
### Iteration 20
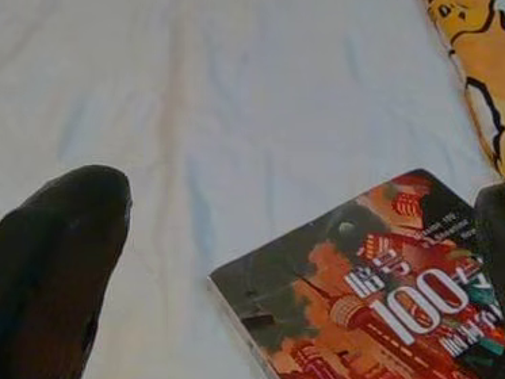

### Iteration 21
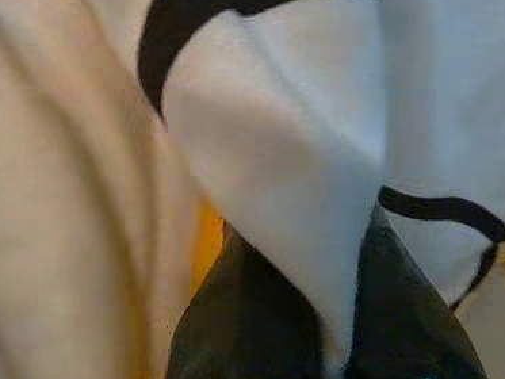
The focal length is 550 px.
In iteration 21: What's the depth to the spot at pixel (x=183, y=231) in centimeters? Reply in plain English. Along the camera's viewing axis, the spot at pixel (x=183, y=231) is 10.4 centimetres out.
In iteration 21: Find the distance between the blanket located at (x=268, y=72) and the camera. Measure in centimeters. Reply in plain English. The z-distance from the camera to the blanket located at (x=268, y=72) is 6.3 centimetres.
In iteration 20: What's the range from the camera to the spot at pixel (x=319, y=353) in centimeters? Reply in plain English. The spot at pixel (x=319, y=353) appears at a camera distance of 24.2 centimetres.
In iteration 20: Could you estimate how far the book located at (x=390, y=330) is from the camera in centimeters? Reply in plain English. The distance between the lens and the book located at (x=390, y=330) is 24.9 centimetres.
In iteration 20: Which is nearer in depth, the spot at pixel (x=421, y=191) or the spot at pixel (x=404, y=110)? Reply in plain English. Between the spot at pixel (x=421, y=191) and the spot at pixel (x=404, y=110), the one closer to the camera is the spot at pixel (x=421, y=191).
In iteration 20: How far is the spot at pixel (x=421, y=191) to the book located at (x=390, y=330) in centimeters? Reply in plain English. The distance from the spot at pixel (x=421, y=191) to the book located at (x=390, y=330) is 9.0 centimetres.
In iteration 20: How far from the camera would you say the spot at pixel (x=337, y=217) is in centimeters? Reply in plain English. From the lens, the spot at pixel (x=337, y=217) is about 29.8 centimetres away.
